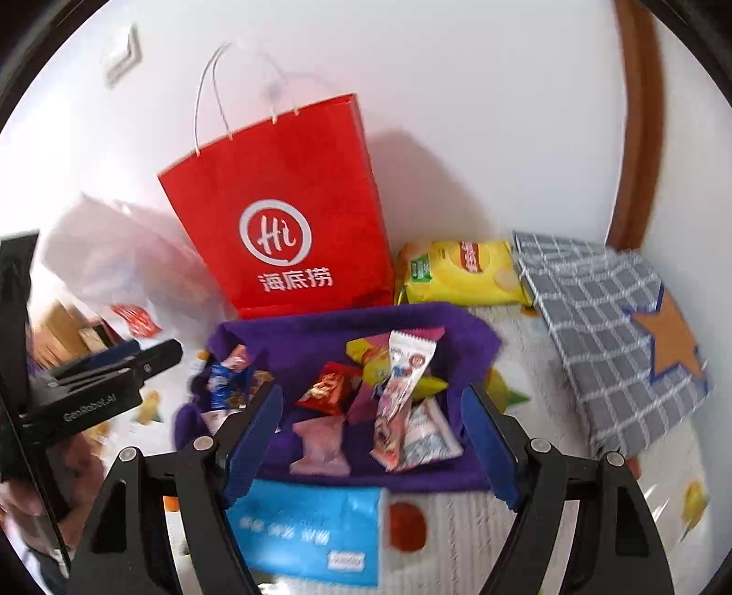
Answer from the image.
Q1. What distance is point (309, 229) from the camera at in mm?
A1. 287

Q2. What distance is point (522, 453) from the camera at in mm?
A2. 64

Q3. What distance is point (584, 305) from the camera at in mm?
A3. 304

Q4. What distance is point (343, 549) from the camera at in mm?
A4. 146

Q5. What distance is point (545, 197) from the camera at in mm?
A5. 379

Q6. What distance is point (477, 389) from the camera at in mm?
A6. 98

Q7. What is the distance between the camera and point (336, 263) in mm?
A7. 316

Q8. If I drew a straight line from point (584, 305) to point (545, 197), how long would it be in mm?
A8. 190

